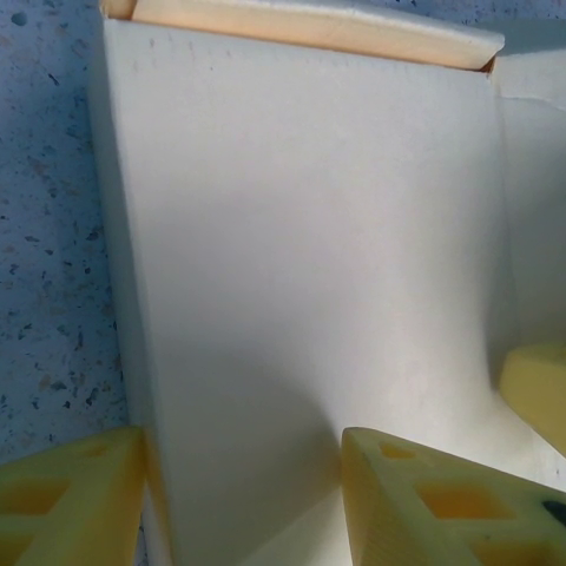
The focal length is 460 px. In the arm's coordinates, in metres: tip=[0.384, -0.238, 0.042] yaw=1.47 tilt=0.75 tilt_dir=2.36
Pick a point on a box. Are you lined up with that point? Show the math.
Box: pixel (307, 236)
Spot straight below the gripper: (242, 451)
Error right in the image ≈ 0.011 m
Error up in the image ≈ 0.044 m
Image right, in the arm's axes = (cos(yaw), sin(yaw)) = (cos(1.47), sin(1.47)) = (0.101, 0.995)
Image up, in the arm's axes = (-sin(yaw), cos(yaw)) = (-0.995, 0.101)
Move = error right * image right + error up * image up = 0.011 * (0.101, 0.995) + 0.044 * (-0.995, 0.101) = (-0.043, 0.015) m
New position = tip + move = (0.384, -0.238) + (-0.043, 0.015) = (0.341, -0.223) m
Distance to move = sqrt((-0.043)^2 + 0.015^2) = 0.046 m
Lined up (within 0.02 m)? 0.046 >= 0.02, so no
